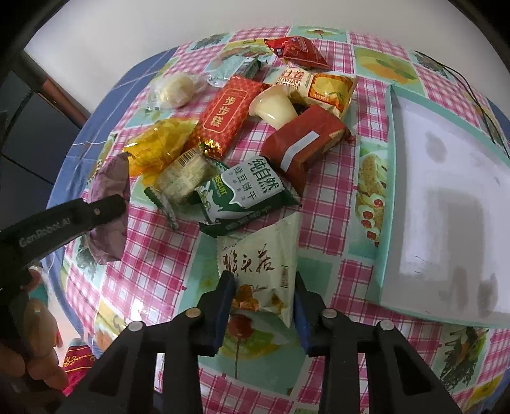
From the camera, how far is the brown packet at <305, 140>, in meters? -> Around 0.148 m.
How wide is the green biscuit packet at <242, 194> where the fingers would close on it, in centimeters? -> That'd be about 6.3 cm.
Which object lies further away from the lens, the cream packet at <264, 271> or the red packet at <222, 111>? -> Probably the red packet.
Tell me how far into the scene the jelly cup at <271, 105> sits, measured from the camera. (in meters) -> The depth is 0.162 m.
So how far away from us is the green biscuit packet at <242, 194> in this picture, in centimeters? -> The camera is 14.4 cm from the green biscuit packet at <242, 194>.
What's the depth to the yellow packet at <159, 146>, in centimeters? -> The depth is 17.4 cm.
